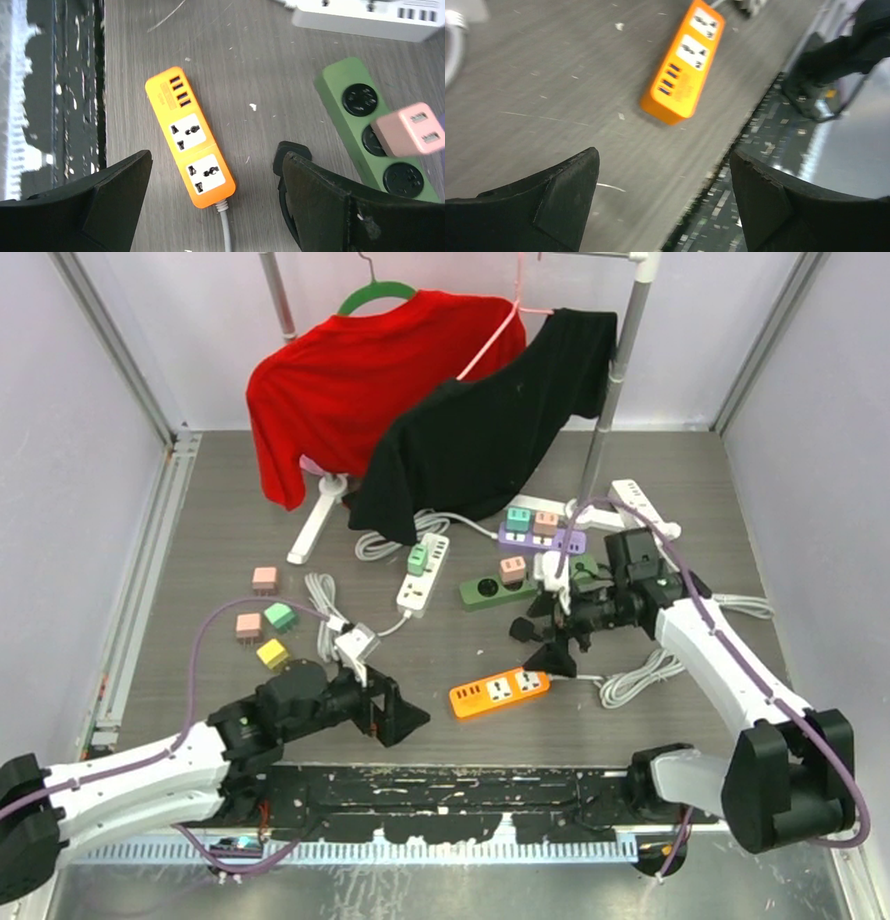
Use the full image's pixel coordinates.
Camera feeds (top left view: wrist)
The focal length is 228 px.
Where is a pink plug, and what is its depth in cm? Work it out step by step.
Location: (414, 128)
Edge pixels: (400, 109), (418, 154)
Span in the image = sqrt((418 - 400)^2 + (154 - 109)^2) = 48 px
Real span ≈ 4.0 cm
Distance from the camera = focal length * real span / span in the image = 228 * 4.0 / 48 = 19.0 cm
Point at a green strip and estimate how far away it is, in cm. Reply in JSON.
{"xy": [343, 120], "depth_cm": 23.9}
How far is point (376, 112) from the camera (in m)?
0.233
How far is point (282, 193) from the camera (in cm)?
24.1
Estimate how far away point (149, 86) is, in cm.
26.2
